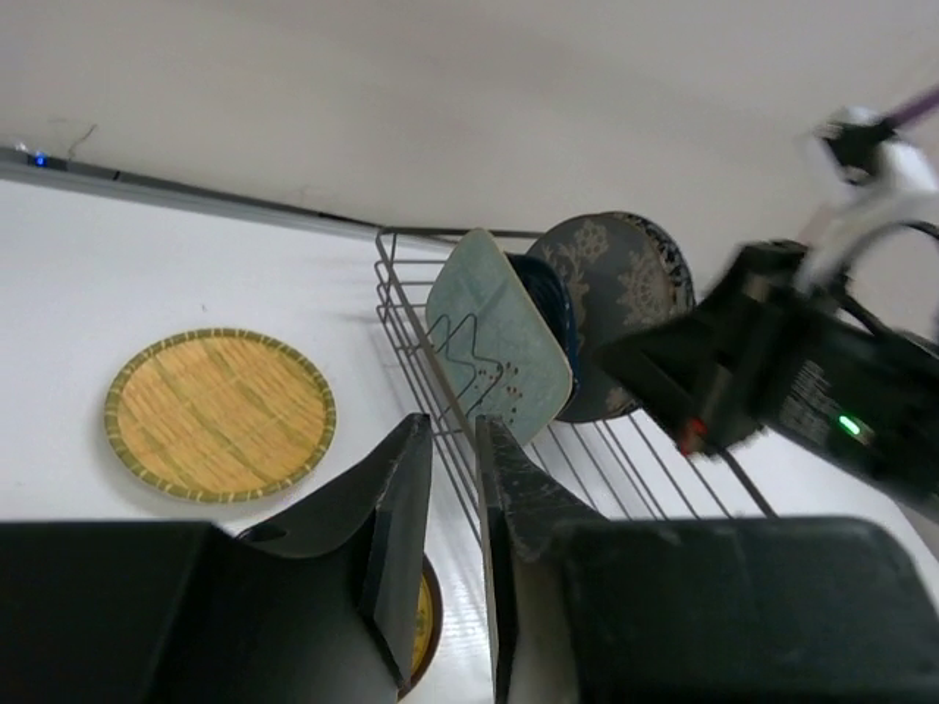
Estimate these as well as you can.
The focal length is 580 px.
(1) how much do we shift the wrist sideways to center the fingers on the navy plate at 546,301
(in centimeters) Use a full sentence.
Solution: I need to move sideways to line up with the navy plate at 546,301, and the move is 7.4 cm to the right.
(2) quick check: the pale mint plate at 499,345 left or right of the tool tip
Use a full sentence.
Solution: Relative to my fingers, the pale mint plate at 499,345 is on my right.
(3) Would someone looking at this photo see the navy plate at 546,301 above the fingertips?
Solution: Yes.
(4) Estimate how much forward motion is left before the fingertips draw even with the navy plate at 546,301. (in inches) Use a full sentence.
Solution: Moving straight along its axis, the tool tip reaches the level of the navy plate at 546,301 after 11.5 in.
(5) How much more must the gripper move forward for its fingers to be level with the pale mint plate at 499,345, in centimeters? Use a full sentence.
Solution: The forward distance from the fingertips along the tool axis to the pale mint plate at 499,345 is 26.0 cm.
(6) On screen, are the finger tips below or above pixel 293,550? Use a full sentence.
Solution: The finger tips appear above pixel 293,550 in the frame.
